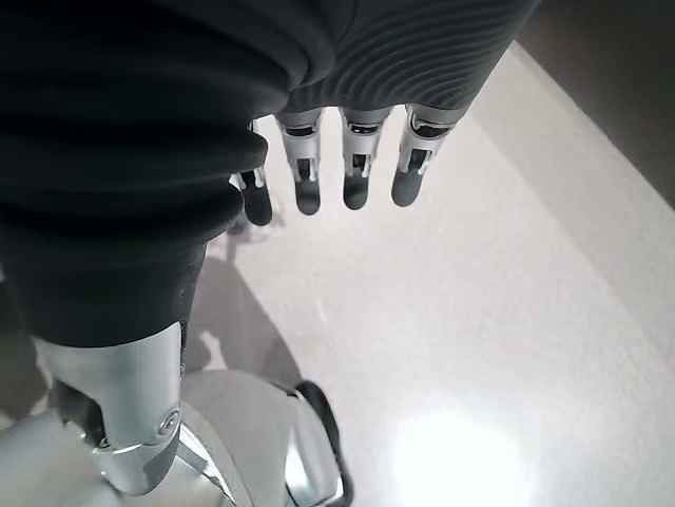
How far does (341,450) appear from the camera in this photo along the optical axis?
52.3cm

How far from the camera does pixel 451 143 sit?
610mm

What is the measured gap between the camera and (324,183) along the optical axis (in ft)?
2.104

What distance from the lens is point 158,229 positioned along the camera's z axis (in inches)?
2.28
